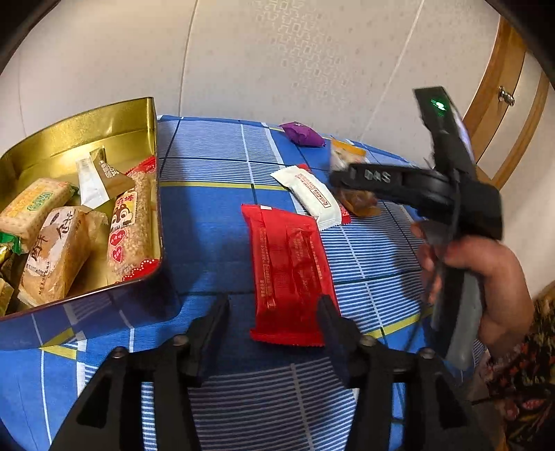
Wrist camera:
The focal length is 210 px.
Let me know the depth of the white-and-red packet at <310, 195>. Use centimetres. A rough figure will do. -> 20 cm
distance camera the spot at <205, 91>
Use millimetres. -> 285 mm
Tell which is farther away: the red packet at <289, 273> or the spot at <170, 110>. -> the spot at <170, 110>
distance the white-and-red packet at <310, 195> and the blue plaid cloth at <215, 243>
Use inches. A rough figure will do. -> 4 in
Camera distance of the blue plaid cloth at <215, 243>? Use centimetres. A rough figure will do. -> 15 cm
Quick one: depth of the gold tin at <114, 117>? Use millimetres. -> 191 mm
